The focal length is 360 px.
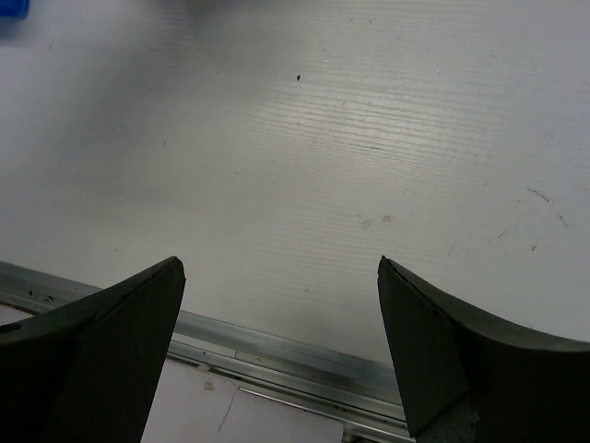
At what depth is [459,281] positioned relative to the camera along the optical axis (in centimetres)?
25.4

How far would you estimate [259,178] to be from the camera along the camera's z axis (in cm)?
28.2

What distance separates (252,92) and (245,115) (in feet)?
0.06

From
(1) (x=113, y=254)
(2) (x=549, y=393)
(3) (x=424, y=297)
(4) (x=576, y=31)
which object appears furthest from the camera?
(1) (x=113, y=254)

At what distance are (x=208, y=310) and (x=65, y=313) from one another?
0.21 metres

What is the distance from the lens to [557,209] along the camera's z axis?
0.24 meters

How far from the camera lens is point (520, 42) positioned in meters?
0.24

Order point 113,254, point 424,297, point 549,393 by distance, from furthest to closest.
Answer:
point 113,254
point 424,297
point 549,393

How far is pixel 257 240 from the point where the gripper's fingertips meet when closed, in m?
0.14

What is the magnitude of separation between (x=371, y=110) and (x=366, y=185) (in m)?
0.05

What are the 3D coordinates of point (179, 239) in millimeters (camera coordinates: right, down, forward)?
(-96, 10, 298)

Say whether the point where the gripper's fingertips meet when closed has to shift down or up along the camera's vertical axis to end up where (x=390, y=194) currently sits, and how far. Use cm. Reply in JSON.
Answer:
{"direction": "up", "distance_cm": 4.0}

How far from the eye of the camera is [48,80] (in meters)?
0.32

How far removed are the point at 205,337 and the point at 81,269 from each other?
0.13 meters

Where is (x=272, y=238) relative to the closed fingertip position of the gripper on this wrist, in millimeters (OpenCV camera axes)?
(-12, -8, 132)

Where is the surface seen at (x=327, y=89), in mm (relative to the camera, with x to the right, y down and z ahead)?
(24, -102, 269)

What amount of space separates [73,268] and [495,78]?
14.66 inches

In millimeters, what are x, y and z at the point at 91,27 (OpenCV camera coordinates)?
(-177, -173, 310)

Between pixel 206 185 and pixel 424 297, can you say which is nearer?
pixel 424 297

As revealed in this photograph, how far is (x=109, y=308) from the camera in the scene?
0.09 meters

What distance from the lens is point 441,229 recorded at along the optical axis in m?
0.26

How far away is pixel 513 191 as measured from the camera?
0.24 metres

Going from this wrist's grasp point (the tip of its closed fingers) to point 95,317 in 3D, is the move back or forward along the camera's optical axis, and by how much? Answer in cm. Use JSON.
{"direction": "back", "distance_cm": 6.5}

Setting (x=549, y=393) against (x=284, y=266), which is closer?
(x=549, y=393)

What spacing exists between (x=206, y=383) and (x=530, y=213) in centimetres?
27.3

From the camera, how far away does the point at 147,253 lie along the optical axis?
0.30 meters
